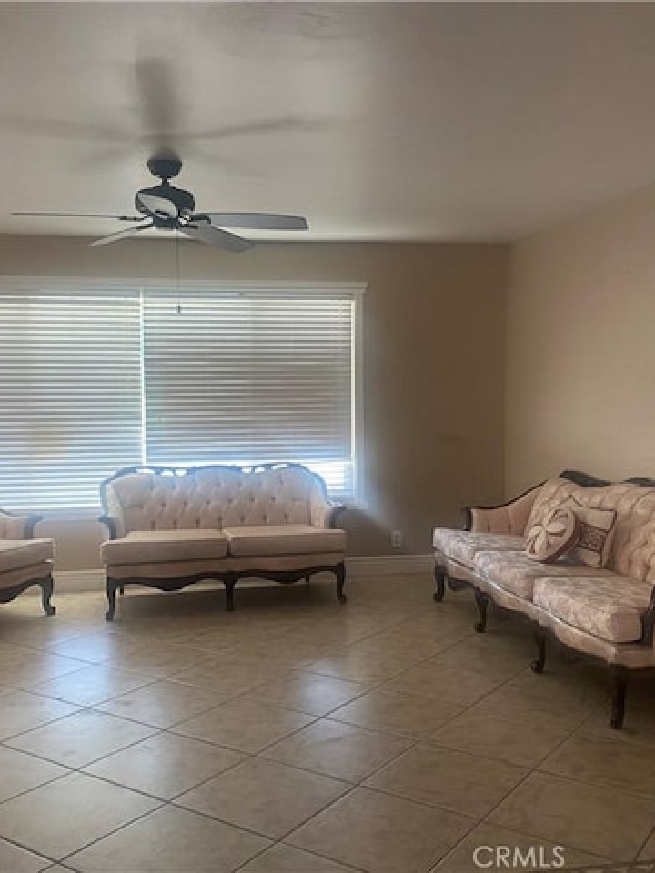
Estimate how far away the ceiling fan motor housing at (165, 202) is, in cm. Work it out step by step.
Edge pixels: (135, 204), (195, 205)
Physical size: about 31.2 cm
Apparent size = sqrt((195 - 135)^2 + (205 - 204)^2) = 60 px
Focal length: about 800 px
Distance from the camera = focal length * physical size / apparent size = 800 * 31.2 / 60 = 416.0 cm
